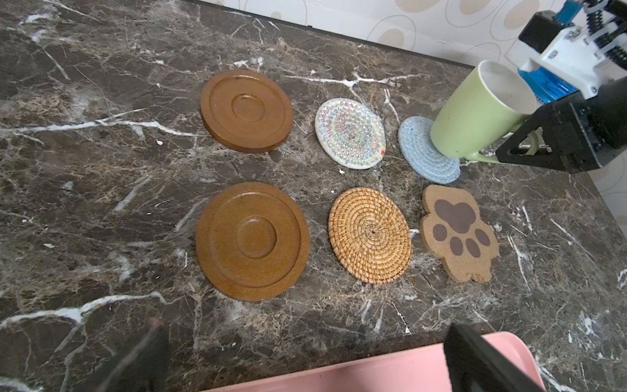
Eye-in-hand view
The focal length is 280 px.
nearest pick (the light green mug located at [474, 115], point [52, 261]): point [52, 261]
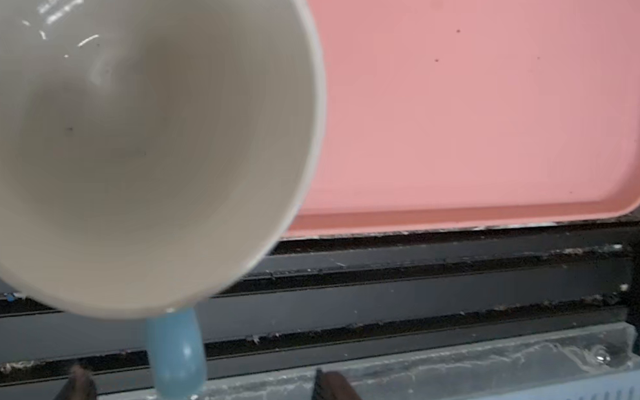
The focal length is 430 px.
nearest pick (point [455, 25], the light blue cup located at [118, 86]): the light blue cup located at [118, 86]
